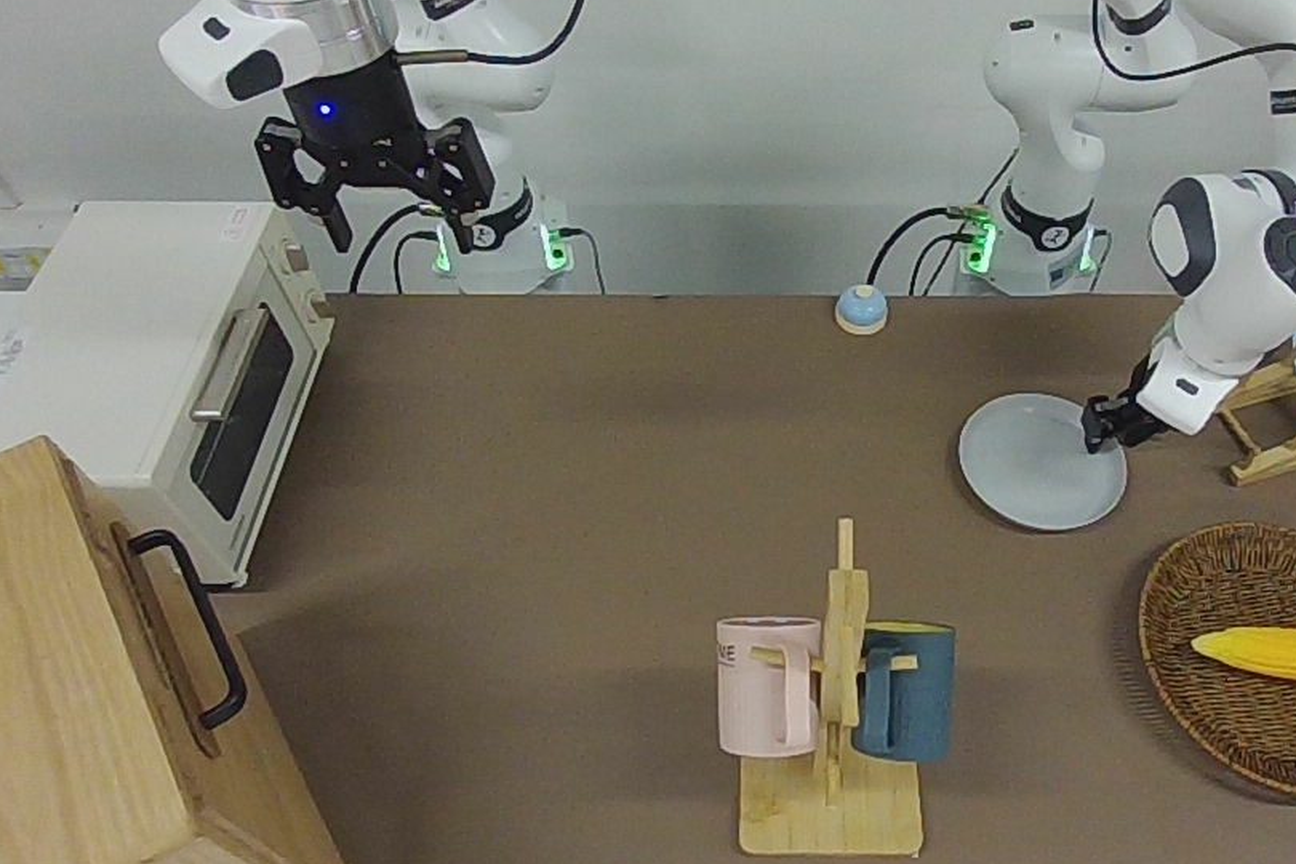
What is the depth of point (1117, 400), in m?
1.032
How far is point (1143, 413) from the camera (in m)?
1.031
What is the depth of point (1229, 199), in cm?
86.4
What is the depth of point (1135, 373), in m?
1.007
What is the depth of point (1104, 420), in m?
1.028
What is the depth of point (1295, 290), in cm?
81.0
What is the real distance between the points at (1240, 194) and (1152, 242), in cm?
8.5
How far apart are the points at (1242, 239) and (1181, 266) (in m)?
0.061
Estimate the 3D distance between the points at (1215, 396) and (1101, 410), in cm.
13.2
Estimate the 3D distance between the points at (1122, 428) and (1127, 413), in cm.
2.8
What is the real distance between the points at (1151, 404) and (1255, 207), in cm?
19.1
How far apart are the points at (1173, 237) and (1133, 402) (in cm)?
18.5
